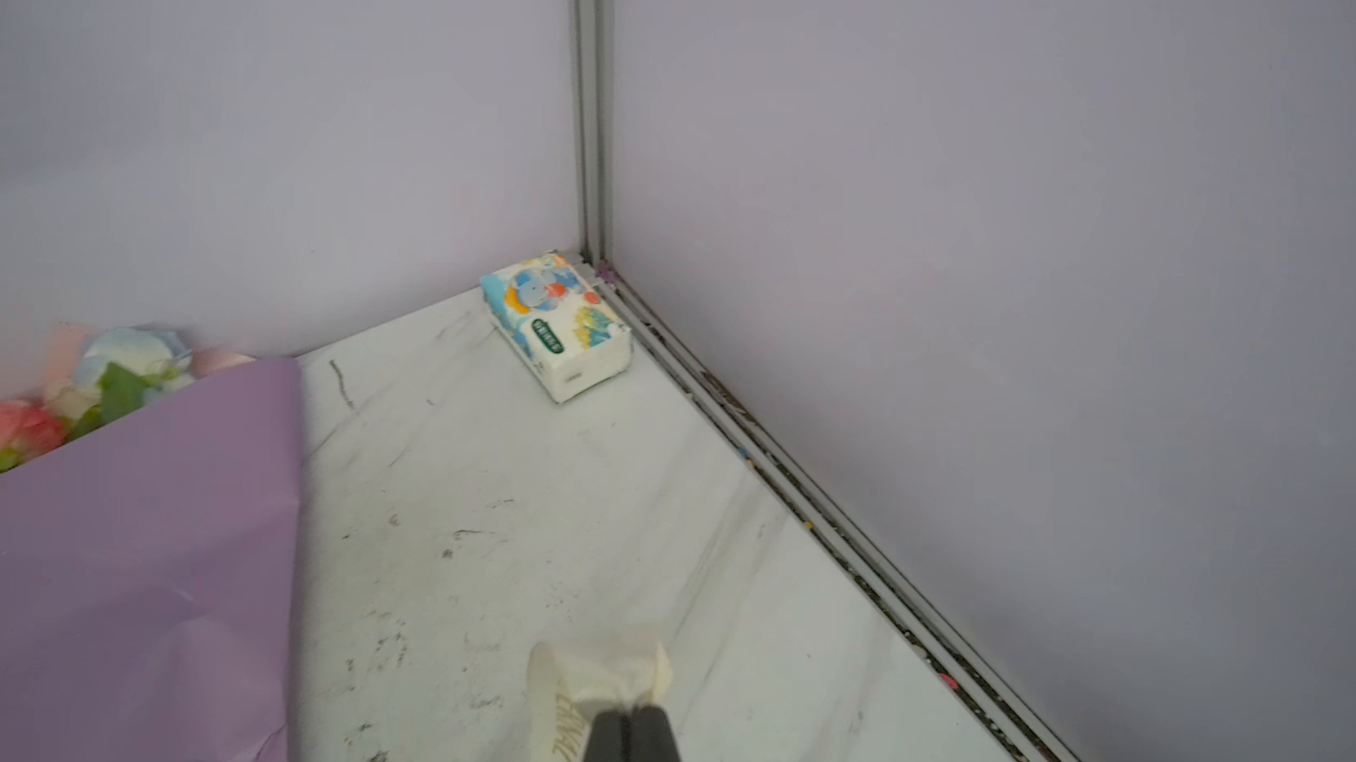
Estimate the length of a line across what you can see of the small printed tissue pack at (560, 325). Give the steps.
True size ≈ 14.2 cm
Edges: (515, 264), (602, 381)
Apparent size = √((602 - 515)² + (381 - 264)²) = 146 px
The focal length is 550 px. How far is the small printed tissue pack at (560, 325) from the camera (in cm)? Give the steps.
Distance from the camera = focal length × true size / apparent size = 550 × 14.2 / 146 = 53.5 cm
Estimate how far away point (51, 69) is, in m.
0.36
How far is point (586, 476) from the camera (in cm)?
48.2
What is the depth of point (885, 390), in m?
0.42
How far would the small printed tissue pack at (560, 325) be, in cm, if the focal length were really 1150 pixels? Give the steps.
Distance from the camera = focal length × true size / apparent size = 1150 × 14.2 / 146 = 111.8 cm
